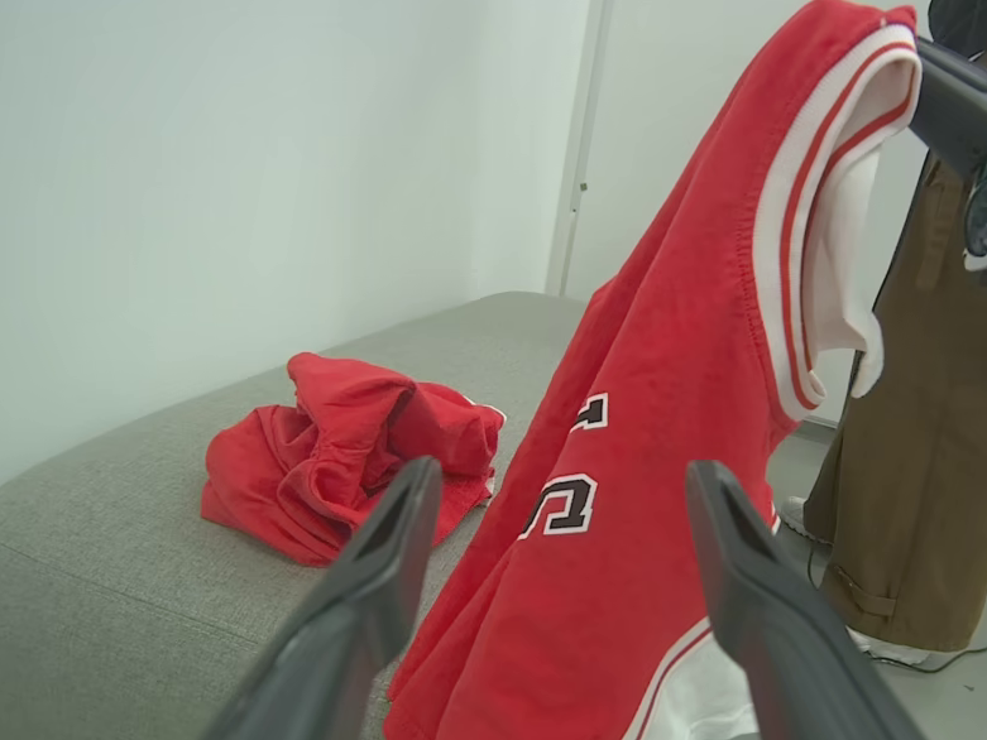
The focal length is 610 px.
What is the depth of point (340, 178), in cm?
77.7
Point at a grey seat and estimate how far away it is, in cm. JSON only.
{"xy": [109, 604], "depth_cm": 36.0}
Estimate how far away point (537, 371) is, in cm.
80.6
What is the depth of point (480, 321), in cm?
101.4
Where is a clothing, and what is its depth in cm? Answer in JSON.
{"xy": [305, 462], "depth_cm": 36.1}
